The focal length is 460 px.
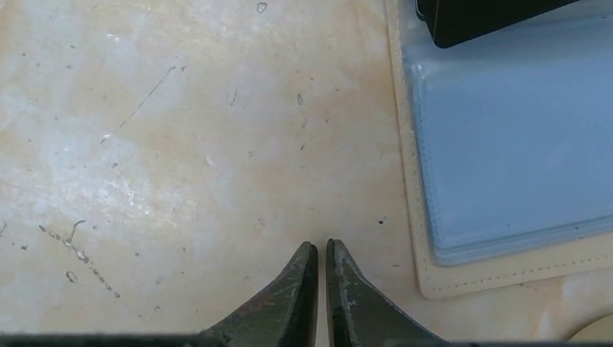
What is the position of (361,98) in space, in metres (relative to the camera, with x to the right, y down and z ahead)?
(0.017, -0.023, 0.143)

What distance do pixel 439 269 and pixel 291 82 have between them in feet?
0.265

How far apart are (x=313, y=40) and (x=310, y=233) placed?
0.199 ft

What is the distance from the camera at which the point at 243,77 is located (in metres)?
0.139

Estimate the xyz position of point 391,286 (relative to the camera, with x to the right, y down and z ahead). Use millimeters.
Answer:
(30, 39, 156)

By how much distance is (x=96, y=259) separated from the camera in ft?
0.482

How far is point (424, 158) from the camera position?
13.7 cm

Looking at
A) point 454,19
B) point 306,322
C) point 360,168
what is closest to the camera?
point 306,322

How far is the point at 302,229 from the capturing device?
0.150 metres

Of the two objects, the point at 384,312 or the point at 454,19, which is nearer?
the point at 384,312

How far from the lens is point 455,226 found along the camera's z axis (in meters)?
0.141

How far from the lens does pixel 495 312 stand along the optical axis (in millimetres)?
160

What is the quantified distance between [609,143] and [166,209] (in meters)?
0.142

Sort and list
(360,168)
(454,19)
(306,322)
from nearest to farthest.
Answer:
(306,322), (454,19), (360,168)

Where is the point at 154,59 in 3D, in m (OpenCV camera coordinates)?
(-0.044, -0.033, 0.137)

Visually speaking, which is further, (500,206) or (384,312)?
(500,206)

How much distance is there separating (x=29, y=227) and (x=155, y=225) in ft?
0.124

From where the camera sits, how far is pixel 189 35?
136 millimetres

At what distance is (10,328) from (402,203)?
0.133m

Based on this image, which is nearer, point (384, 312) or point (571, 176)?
point (384, 312)

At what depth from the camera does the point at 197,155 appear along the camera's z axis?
143mm

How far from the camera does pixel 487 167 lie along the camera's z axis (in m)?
0.138

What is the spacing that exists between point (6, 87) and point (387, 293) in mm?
133
